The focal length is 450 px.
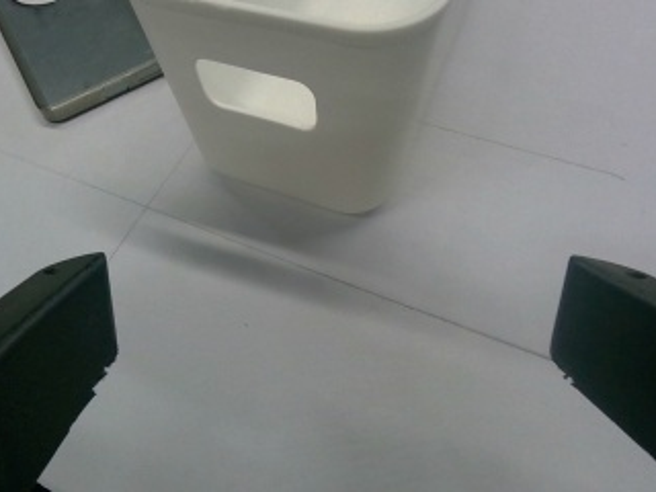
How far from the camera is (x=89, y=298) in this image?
0.257ft

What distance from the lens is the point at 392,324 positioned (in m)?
0.17

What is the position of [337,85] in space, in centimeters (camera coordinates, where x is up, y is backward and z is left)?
(4.4, -12.1, -0.2)

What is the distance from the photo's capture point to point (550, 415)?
15.6 centimetres

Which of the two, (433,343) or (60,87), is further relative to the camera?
(60,87)

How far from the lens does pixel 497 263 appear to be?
0.18 m

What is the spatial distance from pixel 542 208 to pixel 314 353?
11.4 cm

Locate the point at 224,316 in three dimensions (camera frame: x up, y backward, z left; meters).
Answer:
(-0.028, -0.172, 0.041)

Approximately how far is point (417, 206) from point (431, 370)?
70mm

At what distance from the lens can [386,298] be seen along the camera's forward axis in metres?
0.18

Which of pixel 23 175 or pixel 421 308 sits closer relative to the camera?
pixel 421 308

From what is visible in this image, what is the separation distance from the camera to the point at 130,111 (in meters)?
0.22

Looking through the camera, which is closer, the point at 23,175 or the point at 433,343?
the point at 433,343

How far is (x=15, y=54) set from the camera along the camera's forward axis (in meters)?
0.24

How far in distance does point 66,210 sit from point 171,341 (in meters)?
0.09

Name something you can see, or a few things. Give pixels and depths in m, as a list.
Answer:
- white bin (292, 97): 0.224 m

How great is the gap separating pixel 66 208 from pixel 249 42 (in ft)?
0.43

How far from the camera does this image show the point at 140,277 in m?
0.18
